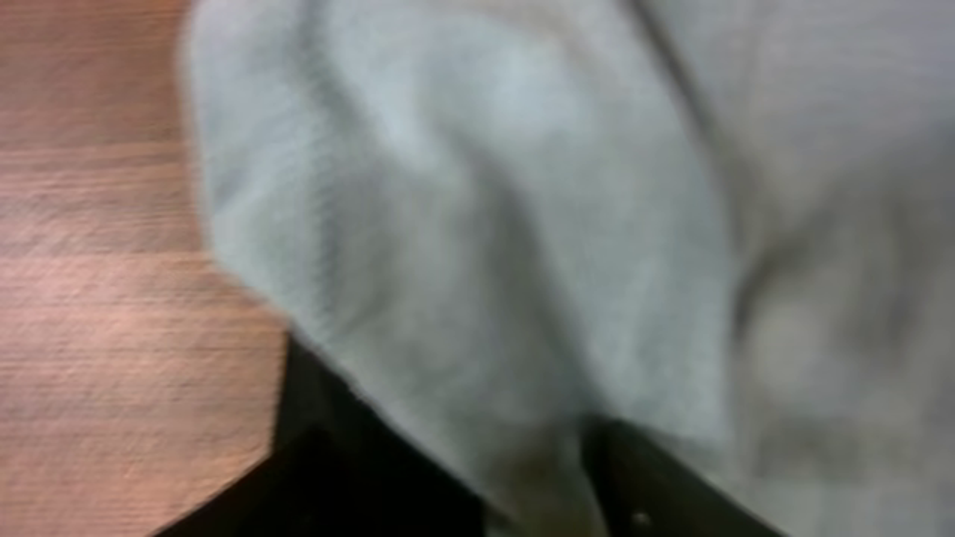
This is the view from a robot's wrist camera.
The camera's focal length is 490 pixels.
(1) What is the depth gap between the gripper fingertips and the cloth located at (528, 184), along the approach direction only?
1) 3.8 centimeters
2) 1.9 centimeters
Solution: 1)
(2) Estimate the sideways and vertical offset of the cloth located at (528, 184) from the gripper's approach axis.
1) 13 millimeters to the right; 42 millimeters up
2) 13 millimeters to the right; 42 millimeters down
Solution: 1)
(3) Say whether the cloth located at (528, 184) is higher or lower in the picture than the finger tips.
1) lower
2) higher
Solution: 2)
